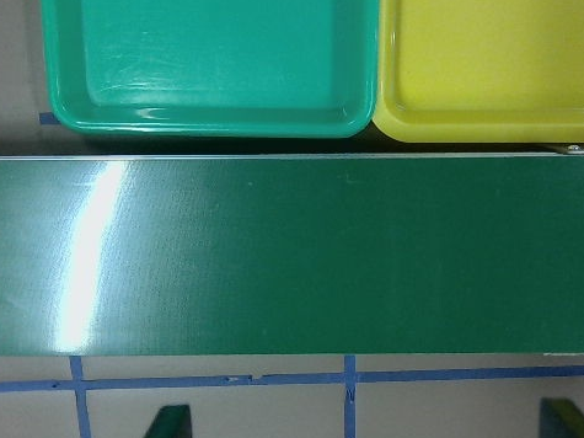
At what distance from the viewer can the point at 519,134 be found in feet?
1.40

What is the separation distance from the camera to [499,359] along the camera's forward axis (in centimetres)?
50.1

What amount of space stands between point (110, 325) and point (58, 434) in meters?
0.17

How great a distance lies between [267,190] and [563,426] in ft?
0.99

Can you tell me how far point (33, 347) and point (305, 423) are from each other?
24.1 cm

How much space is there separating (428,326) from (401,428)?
0.480 feet

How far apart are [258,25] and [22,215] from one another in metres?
0.23

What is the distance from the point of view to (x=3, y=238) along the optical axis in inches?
16.95

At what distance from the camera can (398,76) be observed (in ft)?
1.47

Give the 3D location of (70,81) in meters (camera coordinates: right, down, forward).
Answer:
(-0.173, -0.107, 0.454)

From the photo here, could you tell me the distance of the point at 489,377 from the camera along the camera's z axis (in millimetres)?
506

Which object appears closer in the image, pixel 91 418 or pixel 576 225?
pixel 576 225

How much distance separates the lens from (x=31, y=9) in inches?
17.98

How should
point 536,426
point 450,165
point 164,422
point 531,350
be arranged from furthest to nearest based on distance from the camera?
point 536,426
point 531,350
point 450,165
point 164,422

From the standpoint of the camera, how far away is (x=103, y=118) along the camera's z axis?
0.46 meters

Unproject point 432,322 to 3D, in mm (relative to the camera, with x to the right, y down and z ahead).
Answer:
(105, 78, 426)

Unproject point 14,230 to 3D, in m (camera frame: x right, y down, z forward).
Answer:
(-0.203, 0.008, 0.429)

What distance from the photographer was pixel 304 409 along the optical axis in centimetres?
52.3

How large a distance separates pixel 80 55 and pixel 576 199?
0.39 m

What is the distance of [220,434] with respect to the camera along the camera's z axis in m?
0.53

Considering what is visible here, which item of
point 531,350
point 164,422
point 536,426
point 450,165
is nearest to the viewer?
point 164,422

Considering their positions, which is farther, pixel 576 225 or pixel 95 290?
pixel 95 290

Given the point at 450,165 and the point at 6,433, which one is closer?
the point at 450,165
